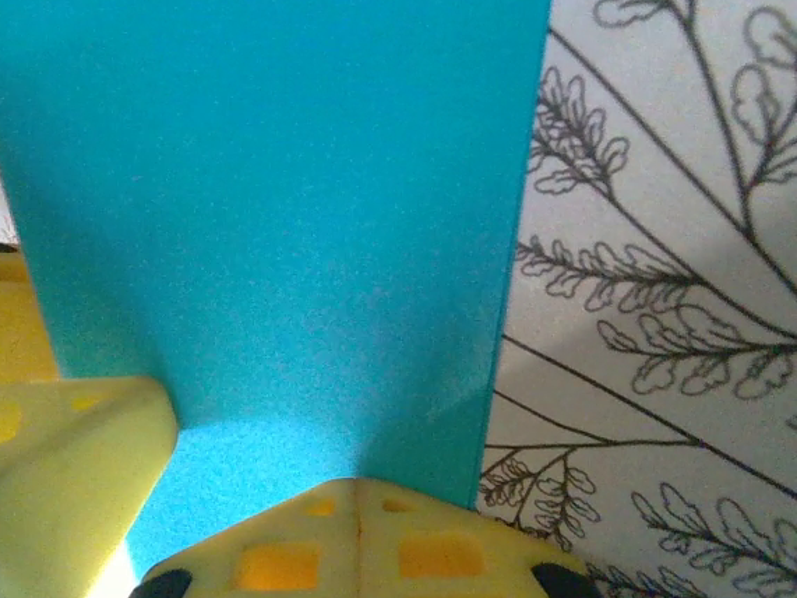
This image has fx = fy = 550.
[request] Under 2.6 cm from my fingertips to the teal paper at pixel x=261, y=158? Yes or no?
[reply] No
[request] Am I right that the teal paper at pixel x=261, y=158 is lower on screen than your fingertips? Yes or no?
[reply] No
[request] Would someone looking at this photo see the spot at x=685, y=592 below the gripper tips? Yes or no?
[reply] Yes
